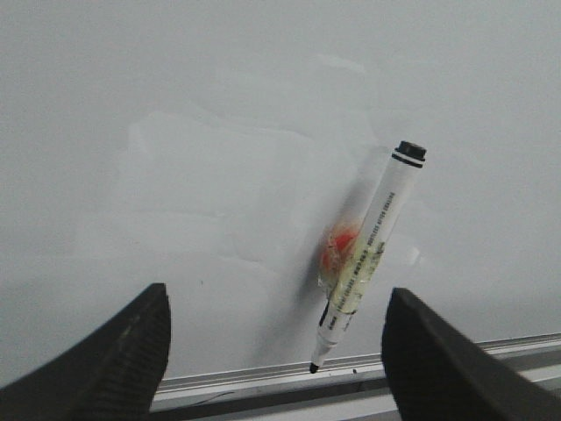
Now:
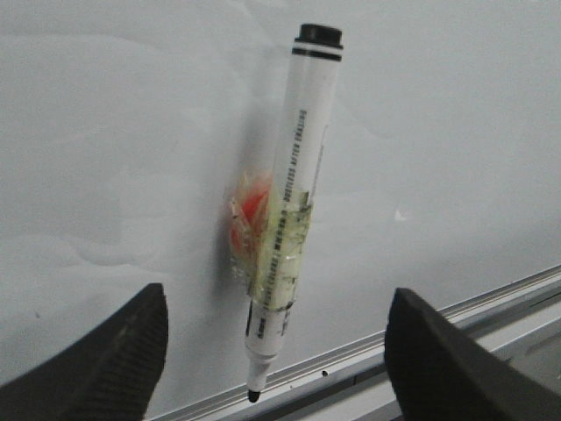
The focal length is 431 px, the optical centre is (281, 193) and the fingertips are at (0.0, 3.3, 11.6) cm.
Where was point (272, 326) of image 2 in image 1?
[340, 323]
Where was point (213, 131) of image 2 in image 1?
[329, 190]
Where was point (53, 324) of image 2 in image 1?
[211, 291]
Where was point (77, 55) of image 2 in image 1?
[268, 140]
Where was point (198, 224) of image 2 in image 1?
[303, 246]
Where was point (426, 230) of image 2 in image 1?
[450, 281]
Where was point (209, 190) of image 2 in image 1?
[316, 226]
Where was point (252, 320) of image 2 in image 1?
[326, 316]
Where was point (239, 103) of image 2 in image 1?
[349, 177]
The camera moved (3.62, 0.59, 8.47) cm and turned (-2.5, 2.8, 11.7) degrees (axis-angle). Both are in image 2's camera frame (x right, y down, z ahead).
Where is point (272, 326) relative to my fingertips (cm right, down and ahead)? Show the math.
In image 1: (340, 323)
Lens distortion: small
Corrected for the turn = (340, 323) rotated by (2.5, -2.8, -11.7) degrees = (341, 290)
Disparity in x = 341 - 272 = 69 px
Pixels from centre = 341 - 281 = 60 px
Depth = (focal length × move right - pixels from centre × move ahead) / disparity = (431 × 3.62 - 60 × 8.47) / 69 = (1560.22 - 508.2) / 69 = 1052.02 / 69 = 15.2 cm
Right of the camera = (x - centre x) × depth / focal length = (272 - 281) × 15.2 / 431 = -0.3 cm
Down from the camera = (y - centre y) × depth / focal length = (326 - 193) × 15.2 / 431 = 4.7 cm
From the fingertips = (right, down, depth) - fingertips = (-0.3, 4.7, 15.2) - (0.0, 3.3, 11.6) = (-0.3, 1.4, 3.6) cm
Would closing now pinch that exact spot? no
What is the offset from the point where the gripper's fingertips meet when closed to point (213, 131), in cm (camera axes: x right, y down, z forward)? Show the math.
In image 1: (329, 190)
Lens distortion: small
Corrected for the turn = (329, 190) rotated by (2.5, -2.8, -11.7) degrees = (304, 164)
Disparity in x = 304 - 213 = 91 px
Pixels from centre = 304 - 281 = 23 px
Depth = (focal length × move right - pixels from centre × move ahead) / disparity = (431 × 3.62 - 23 × 8.47) / 91 = (1560.22 - 194.81) / 91 = 1365.41 / 91 = 15.0 cm
Right of the camera = (x - centre x) × depth / focal length = (213 - 281) × 15.0 / 431 = -2.4 cm
Down from the camera = (y - centre y) × depth / focal length = (131 - 193) × 15.0 / 431 = -2.2 cm
From the fingertips = (right, down, depth) - fingertips = (-2.4, -2.2, 15.0) - (0.0, 3.3, 11.6) = (-2.4, -5.5, 3.4) cm
Would closing now pinch that exact spot? no
